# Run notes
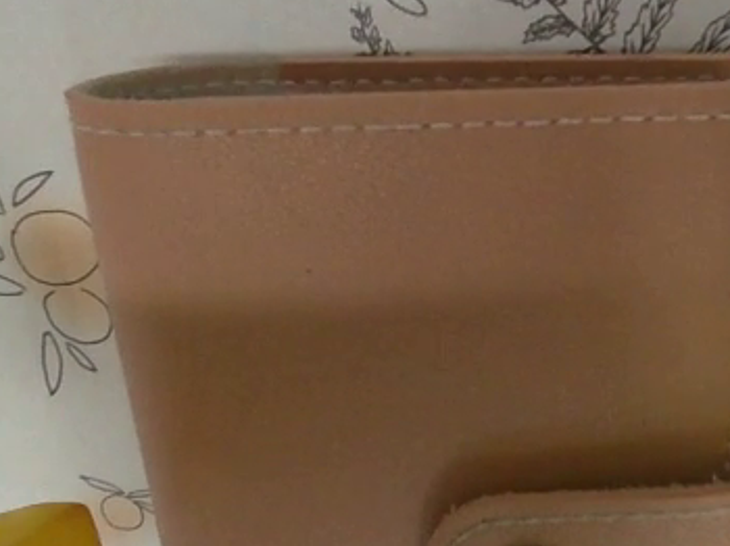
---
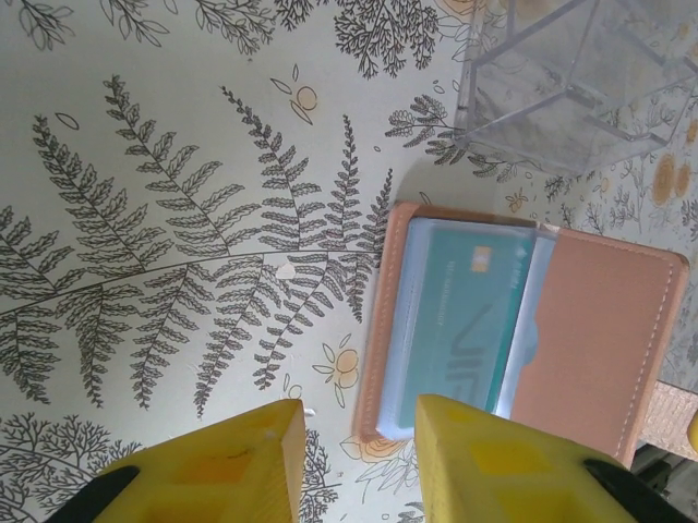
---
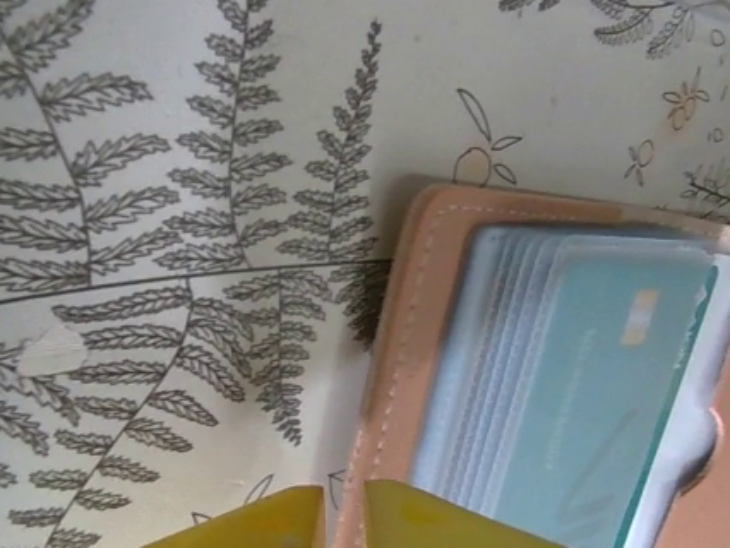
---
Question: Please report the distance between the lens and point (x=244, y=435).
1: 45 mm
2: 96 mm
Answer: 2

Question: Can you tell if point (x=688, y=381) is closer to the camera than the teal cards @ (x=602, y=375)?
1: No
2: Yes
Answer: 1

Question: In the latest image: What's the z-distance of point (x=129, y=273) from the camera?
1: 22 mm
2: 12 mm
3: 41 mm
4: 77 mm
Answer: 4

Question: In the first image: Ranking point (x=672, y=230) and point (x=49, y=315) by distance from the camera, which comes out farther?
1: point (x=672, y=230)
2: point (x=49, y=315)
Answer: 2

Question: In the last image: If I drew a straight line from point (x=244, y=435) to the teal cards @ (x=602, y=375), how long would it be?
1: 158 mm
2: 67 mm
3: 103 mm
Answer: 2

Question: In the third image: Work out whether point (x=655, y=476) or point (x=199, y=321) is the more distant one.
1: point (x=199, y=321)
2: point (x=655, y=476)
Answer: 2

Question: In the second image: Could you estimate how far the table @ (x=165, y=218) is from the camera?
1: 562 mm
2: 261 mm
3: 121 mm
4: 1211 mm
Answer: 3

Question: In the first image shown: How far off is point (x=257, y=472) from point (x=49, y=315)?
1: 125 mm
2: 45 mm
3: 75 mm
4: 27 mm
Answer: 2

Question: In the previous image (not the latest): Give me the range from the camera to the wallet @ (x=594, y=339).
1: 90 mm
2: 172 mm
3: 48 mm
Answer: 2

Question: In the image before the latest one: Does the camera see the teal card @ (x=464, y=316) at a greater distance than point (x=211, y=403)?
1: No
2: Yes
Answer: 2

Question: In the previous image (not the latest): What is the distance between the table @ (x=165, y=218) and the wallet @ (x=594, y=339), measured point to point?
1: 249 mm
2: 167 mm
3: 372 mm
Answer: 2

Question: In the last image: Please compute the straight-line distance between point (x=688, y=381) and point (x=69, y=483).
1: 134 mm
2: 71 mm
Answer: 1

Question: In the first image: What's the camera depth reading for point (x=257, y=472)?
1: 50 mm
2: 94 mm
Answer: 2

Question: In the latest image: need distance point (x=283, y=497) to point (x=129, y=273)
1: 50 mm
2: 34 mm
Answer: 2

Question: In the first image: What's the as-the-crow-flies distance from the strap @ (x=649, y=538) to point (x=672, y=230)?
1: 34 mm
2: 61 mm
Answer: 1

